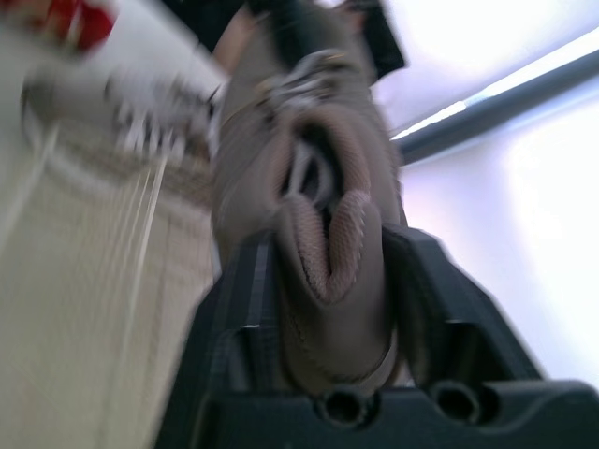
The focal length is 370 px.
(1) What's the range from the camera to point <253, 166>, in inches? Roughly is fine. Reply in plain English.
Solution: Relative to the camera, point <253, 166> sits at a depth of 4 in.
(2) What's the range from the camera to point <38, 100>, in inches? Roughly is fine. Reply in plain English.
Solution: Relative to the camera, point <38, 100> sits at a depth of 13 in.
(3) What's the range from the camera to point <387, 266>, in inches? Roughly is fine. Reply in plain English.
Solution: Relative to the camera, point <387, 266> sits at a depth of 3 in.
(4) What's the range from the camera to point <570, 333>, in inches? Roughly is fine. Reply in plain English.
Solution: Relative to the camera, point <570, 333> sits at a depth of 31 in.
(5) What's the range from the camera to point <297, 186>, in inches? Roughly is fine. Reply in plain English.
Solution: Relative to the camera, point <297, 186> sits at a depth of 4 in.
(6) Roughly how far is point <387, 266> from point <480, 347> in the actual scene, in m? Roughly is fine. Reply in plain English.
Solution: As the crow flies, point <387, 266> to point <480, 347> is 0.03 m.
